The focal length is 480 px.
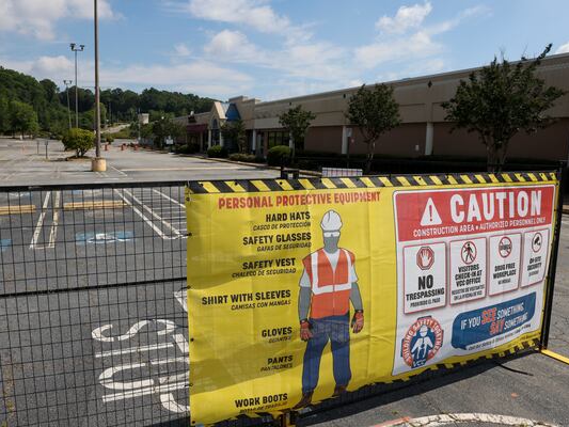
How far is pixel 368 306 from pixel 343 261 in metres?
0.47

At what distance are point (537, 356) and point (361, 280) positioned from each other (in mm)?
2745

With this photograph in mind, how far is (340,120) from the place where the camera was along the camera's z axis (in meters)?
40.5

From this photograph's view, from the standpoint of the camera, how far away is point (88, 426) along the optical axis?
368 centimetres

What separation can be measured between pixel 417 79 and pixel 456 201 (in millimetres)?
30033

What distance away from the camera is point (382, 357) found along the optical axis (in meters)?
4.02

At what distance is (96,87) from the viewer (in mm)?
32107

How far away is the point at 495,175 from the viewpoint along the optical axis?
4.65 metres

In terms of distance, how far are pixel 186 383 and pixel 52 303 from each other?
3.17m

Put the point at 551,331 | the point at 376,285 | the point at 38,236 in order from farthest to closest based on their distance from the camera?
the point at 38,236, the point at 551,331, the point at 376,285

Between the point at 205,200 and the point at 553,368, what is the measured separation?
4.04m

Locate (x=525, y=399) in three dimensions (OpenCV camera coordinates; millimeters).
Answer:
(2136, 1649, 4279)

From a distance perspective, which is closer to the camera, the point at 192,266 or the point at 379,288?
the point at 192,266

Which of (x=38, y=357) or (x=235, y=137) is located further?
(x=235, y=137)

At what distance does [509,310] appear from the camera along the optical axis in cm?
489

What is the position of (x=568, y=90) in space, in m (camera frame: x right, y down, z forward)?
(13.30, -5.77, 22.63)

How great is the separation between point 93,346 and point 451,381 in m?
3.62

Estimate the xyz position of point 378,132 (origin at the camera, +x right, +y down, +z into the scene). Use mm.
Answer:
(6104, -5237, 31415)

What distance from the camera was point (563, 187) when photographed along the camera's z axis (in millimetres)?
5200

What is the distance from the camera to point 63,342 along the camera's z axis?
5143 millimetres

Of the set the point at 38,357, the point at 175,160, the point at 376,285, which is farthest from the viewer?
the point at 175,160

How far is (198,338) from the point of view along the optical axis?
3.24m

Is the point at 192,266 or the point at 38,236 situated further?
the point at 38,236
